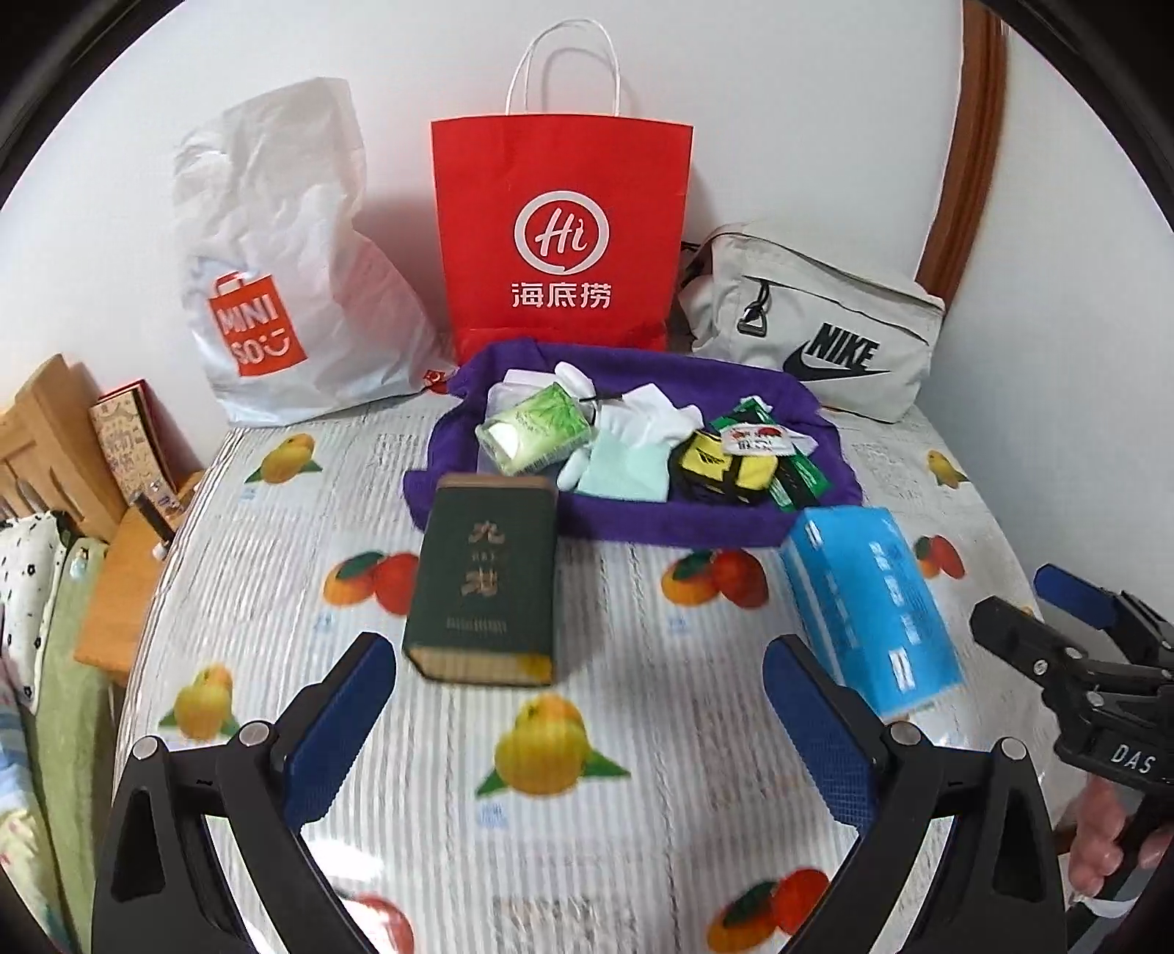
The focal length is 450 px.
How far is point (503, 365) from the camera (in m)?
0.432
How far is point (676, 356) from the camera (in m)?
0.444
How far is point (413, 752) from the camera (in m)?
0.226
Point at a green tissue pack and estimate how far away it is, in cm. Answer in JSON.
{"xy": [531, 430], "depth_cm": 33.2}
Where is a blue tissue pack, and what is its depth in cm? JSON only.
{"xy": [869, 609], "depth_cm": 24.0}
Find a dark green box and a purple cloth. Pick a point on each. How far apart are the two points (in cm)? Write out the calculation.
Dark green box: at (481, 579), depth ≈ 23.6 cm
Purple cloth: at (599, 517), depth ≈ 31.8 cm
Gap across the image ≈ 7.4 cm
Depth gap = 31.8 − 23.6 = 8.2 cm
Total distance = √(gap across the image² + depth gap²) = √(7.4² + 8.2²) = 11.0 cm
